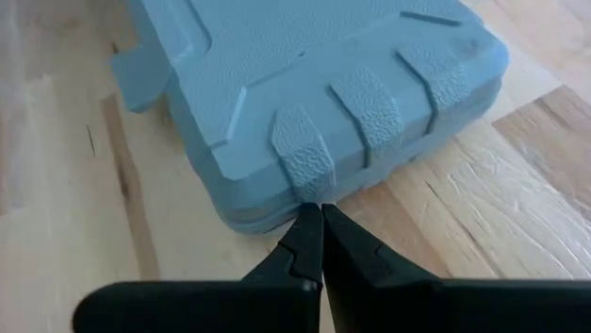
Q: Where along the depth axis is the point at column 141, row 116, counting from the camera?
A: 17.7 cm
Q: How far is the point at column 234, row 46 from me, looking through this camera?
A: 11.6 cm
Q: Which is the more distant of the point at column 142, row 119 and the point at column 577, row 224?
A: The point at column 142, row 119
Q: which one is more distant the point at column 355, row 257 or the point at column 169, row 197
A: The point at column 169, row 197
